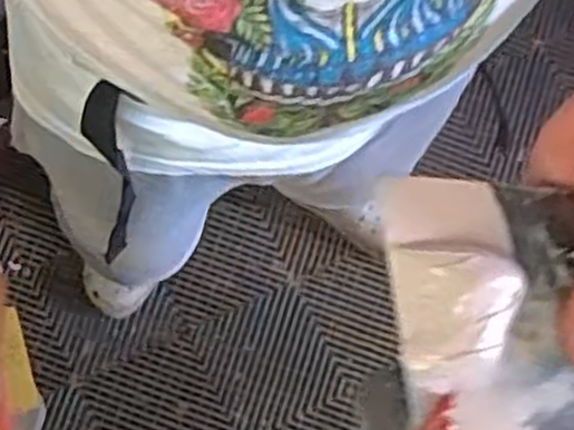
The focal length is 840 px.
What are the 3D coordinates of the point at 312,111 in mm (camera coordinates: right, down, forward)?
(10, -50, 423)

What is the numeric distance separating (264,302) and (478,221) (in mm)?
1025

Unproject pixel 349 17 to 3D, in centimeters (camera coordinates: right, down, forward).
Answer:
(2.3, -8.0, 36.1)

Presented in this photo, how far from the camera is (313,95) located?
1.332ft

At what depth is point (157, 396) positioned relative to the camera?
135.2 cm

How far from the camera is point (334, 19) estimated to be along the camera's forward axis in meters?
0.360

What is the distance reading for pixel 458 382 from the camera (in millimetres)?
392

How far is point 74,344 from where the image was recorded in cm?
135.4

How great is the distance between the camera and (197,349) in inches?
54.00

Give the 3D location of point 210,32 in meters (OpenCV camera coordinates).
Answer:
(-0.033, -0.075, 0.352)

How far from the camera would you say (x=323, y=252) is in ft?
4.782

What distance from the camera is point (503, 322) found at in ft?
1.308

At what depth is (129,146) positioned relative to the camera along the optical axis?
56.8 cm
